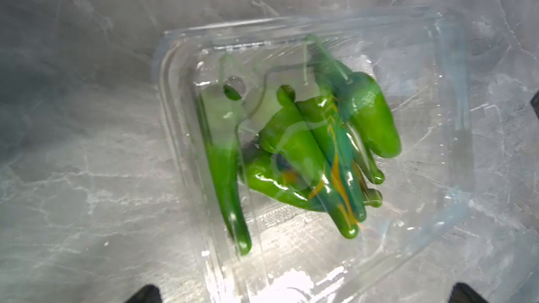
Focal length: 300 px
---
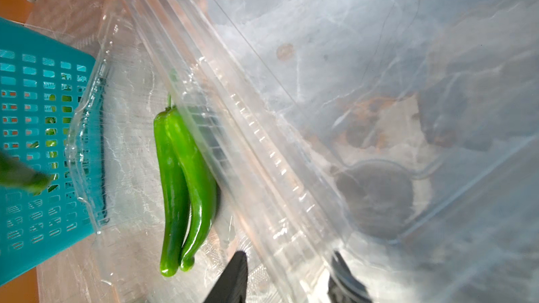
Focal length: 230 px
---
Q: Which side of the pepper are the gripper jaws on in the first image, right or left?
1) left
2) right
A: 1
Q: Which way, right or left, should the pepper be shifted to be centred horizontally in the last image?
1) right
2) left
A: 1
